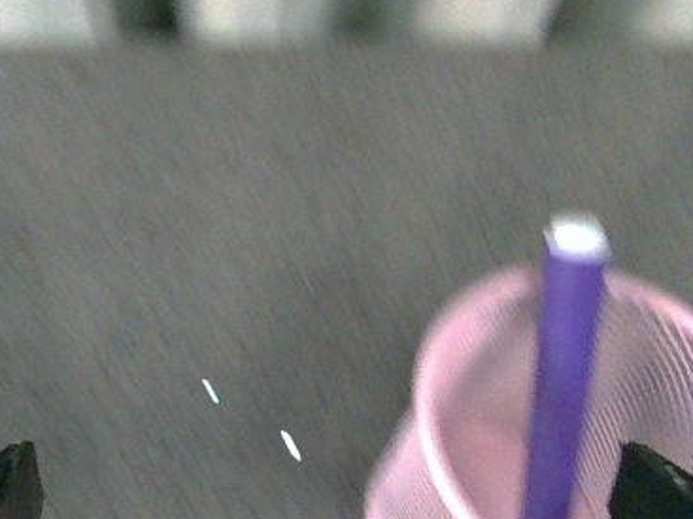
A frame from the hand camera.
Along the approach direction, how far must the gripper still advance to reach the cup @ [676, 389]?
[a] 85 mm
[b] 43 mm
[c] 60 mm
a
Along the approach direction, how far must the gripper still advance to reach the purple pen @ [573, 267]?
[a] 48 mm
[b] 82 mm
b
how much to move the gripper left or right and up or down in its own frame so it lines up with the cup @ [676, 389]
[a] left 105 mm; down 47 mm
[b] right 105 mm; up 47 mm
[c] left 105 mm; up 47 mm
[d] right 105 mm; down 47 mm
d
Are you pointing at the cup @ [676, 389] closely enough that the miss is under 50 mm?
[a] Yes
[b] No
b
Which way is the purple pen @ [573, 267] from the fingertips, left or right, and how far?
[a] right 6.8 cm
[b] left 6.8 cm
a
